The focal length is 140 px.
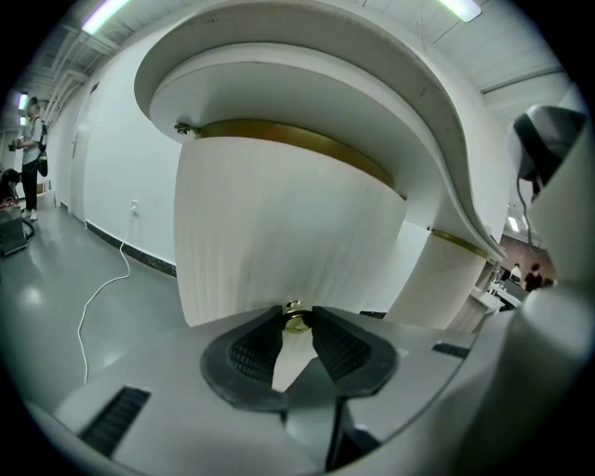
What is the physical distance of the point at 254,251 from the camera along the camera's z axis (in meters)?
0.101

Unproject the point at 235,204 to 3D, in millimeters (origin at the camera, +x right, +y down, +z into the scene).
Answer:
(-44, -24, 93)

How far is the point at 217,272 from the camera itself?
10.3 centimetres

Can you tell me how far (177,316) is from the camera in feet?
1.750

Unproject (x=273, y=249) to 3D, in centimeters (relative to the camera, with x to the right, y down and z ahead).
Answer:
(-1.8, 0.8, 10.2)

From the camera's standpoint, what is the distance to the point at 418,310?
435mm

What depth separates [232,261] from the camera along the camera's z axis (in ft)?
0.332

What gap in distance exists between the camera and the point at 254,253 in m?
0.101

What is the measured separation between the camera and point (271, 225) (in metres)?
0.097

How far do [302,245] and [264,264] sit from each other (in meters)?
0.032

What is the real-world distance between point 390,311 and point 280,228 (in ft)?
2.623

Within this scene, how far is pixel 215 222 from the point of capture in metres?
0.095

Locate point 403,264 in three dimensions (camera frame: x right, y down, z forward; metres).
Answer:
(0.593, 0.148, 0.673)

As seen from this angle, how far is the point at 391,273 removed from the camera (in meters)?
0.698

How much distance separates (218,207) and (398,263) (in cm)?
85.9

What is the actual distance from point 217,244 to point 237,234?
0.75 inches
